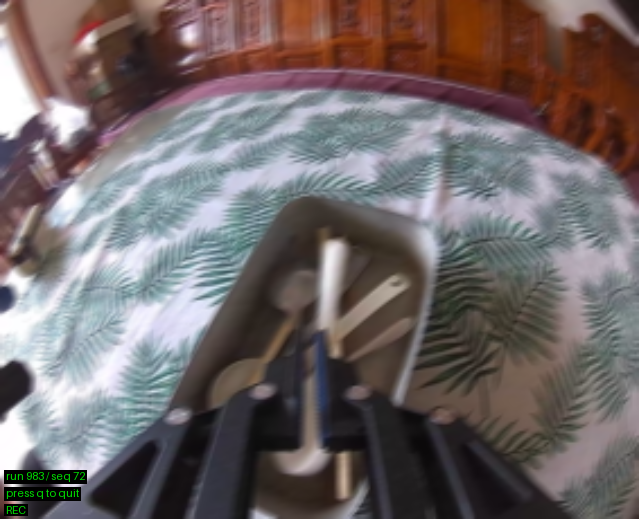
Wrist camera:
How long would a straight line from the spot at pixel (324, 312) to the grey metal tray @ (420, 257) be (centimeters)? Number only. 8.8
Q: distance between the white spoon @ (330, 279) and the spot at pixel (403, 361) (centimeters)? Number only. 7.6
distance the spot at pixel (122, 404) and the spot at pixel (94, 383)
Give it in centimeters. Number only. 5.1
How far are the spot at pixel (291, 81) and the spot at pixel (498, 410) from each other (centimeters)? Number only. 111.0
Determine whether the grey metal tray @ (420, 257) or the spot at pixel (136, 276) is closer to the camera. grey metal tray @ (420, 257)
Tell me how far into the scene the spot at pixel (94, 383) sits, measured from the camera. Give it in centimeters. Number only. 18.2
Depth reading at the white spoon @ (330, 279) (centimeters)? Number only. 17.8
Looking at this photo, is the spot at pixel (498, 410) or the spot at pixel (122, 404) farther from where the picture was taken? spot at pixel (122, 404)
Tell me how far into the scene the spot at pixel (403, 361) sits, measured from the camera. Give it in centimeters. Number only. 16.9
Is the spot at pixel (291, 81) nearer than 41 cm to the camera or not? nope
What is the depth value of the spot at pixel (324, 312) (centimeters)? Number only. 17.0
